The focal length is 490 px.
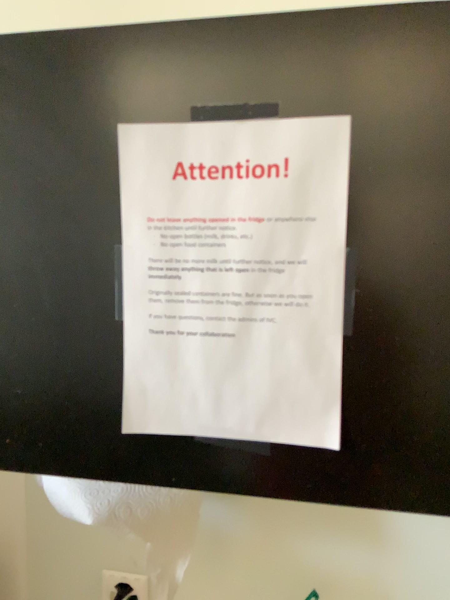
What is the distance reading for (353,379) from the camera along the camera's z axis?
0.45 m

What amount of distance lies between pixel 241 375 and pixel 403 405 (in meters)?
0.15

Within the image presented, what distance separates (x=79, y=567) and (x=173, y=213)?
0.77m

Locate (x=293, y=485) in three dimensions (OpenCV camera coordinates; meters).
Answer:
(0.07, 0.18, 0.47)

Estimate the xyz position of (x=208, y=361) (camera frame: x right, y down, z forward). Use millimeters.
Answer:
(-15, 65, 476)

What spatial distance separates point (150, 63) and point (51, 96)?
4.0 inches

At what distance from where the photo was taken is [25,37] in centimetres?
48

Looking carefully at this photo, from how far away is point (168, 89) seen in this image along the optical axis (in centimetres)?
46

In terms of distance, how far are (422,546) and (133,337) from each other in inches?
25.0

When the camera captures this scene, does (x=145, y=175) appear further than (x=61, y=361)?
No

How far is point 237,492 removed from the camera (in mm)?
502

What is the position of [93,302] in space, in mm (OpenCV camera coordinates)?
(-130, 9, 492)

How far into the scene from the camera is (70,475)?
556 millimetres

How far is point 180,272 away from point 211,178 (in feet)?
0.30

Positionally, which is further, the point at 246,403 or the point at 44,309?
the point at 44,309

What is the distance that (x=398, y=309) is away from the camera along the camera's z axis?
0.44 m

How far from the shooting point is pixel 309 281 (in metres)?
0.45

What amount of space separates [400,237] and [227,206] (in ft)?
0.51

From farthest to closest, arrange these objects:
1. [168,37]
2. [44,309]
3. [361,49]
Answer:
[44,309] → [168,37] → [361,49]

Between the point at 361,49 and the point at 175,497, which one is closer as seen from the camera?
the point at 361,49

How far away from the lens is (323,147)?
435mm

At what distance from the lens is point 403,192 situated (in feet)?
1.39

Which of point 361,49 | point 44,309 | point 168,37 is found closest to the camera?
point 361,49
